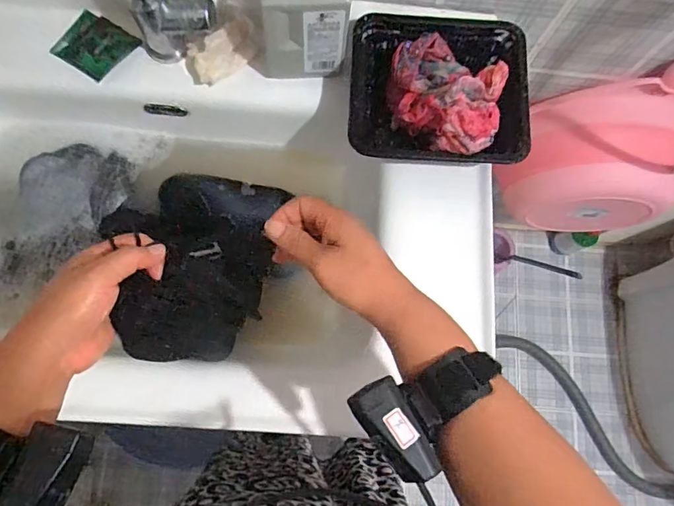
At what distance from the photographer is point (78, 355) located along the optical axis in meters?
0.34

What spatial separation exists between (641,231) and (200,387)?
1.22 metres

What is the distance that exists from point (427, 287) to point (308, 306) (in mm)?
158

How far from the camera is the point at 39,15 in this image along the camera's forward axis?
55.2 centimetres

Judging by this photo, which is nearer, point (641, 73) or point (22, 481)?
point (22, 481)

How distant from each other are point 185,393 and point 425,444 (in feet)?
0.90

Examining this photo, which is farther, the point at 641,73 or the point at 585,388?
the point at 585,388

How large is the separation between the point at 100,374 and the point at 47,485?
0.658ft

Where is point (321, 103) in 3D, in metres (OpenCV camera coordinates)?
(-0.020, -0.186, 0.586)

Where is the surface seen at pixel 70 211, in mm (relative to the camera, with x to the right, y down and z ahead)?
(-342, -54, 605)

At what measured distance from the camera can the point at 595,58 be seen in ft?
2.10

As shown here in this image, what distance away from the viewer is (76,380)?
1.469 ft

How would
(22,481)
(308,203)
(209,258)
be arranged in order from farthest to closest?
(209,258), (308,203), (22,481)

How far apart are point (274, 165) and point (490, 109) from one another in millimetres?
289

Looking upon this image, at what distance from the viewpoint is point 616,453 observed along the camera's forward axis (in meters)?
1.22

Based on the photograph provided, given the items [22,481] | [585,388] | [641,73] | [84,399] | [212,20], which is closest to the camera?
[22,481]

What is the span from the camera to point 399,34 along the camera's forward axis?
549mm

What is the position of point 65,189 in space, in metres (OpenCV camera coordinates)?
(-0.349, -0.082, 0.606)

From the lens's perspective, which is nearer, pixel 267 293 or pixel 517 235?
pixel 267 293

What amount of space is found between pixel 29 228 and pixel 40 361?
358mm

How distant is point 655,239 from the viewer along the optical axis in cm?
120.1

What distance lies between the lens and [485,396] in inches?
12.28

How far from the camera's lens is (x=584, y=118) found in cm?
73.6
